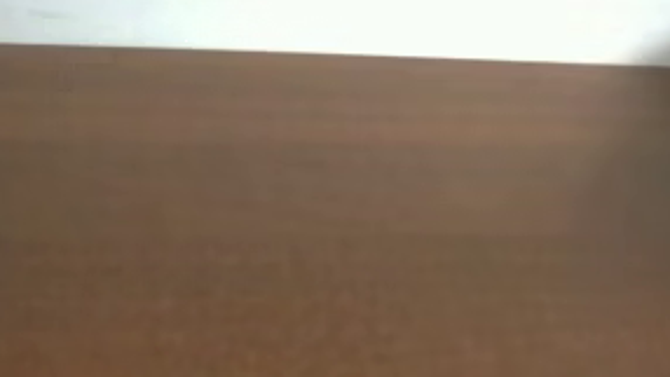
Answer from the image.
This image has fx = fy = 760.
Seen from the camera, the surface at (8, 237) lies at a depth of 37.8 cm.
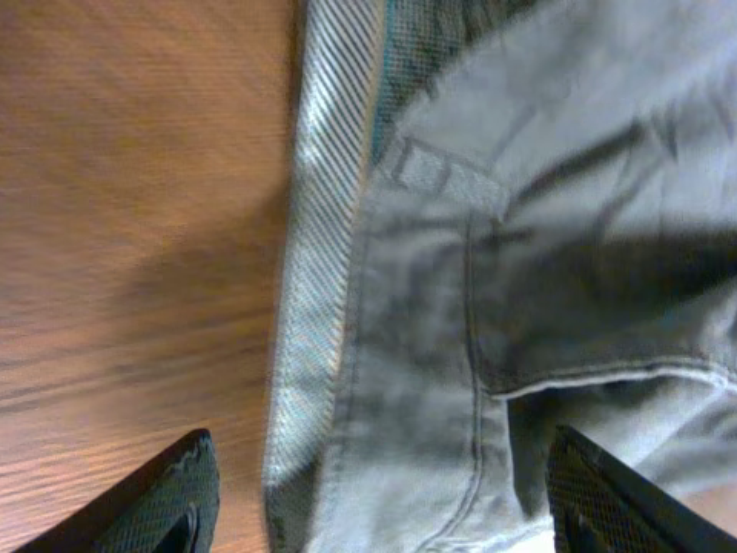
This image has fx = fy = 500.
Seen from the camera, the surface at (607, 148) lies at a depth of 16.0 cm.
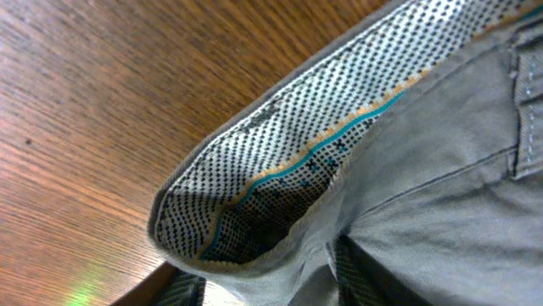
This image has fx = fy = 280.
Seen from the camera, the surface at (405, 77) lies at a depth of 7.0 cm.
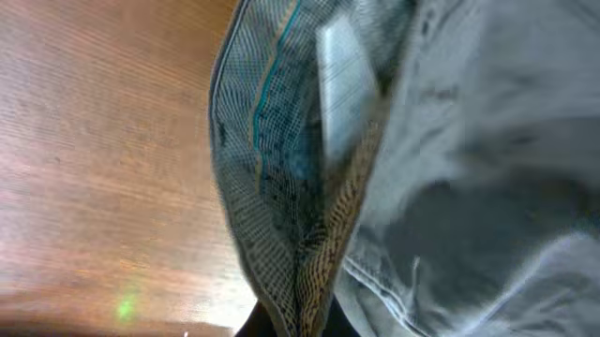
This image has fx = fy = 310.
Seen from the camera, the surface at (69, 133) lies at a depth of 14.7 cm.
